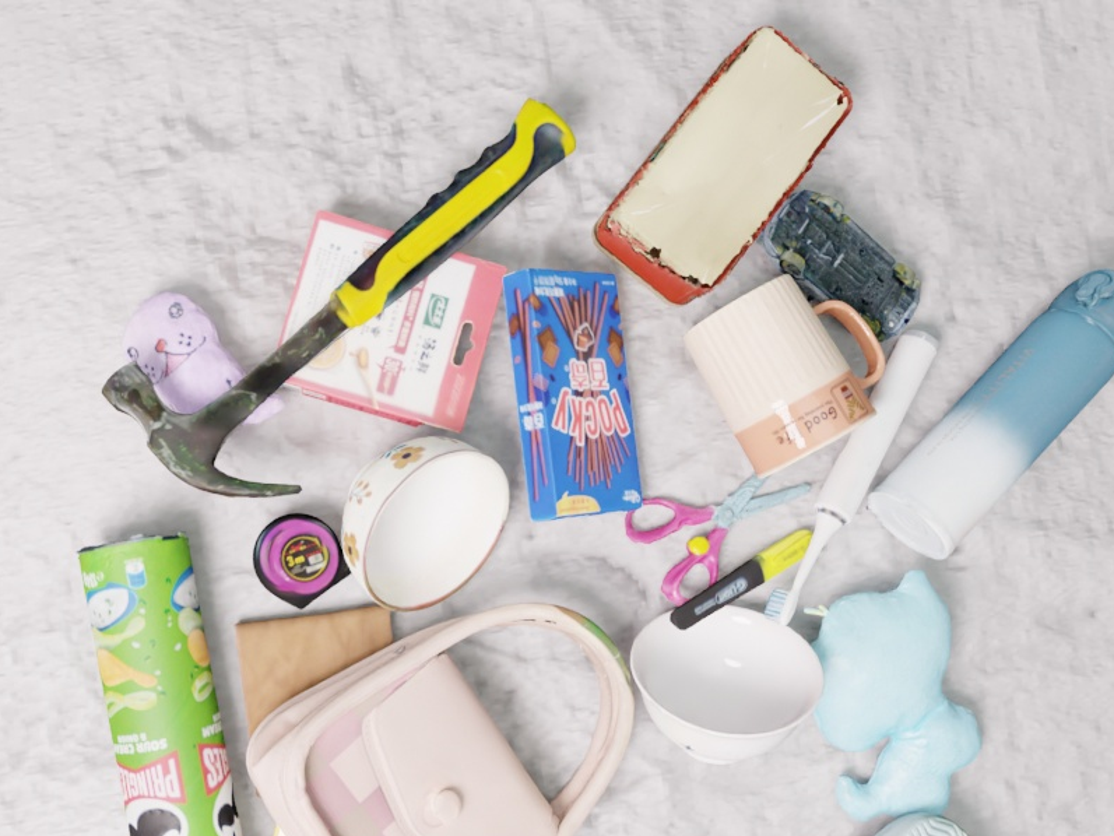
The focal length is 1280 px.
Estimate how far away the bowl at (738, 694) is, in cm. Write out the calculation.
Edges: (632, 674), (824, 674)
Actual size ≈ 12.2 cm
Size in the image = 824 - 632 = 192 px
Distance = focal length * actual size / size in the image = 1280 * 12.2 / 192 = 81.3 cm
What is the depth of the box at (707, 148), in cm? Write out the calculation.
Edges: (811, 59), (638, 277)
Actual size ≈ 17.9 cm
Size in the image = sqrt((811 - 638)^2 + (277 - 59)^2) = 278 px
Distance = focal length * actual size / size in the image = 1280 * 17.9 / 278 = 82.4 cm
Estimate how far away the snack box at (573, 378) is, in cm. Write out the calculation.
Edges: (556, 269), (585, 516)
Actual size ≈ 15.9 cm
Size in the image = sqrt((585 - 556)^2 + (516 - 269)^2) = 249 px
Distance = focal length * actual size / size in the image = 1280 * 15.9 / 249 = 81.7 cm
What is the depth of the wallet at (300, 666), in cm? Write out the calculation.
Edges: (239, 659), (393, 640)
Actual size ≈ 10.0 cm
Size in the image = sqrt((393 - 239)^2 + (659 - 640)^2) = 155 px
Distance = focal length * actual size / size in the image = 1280 * 10.0 / 155 = 82.6 cm
